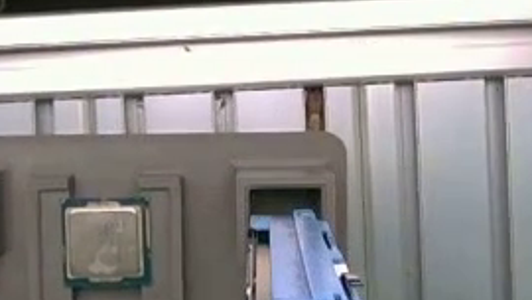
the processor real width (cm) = 3.5
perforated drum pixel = not found
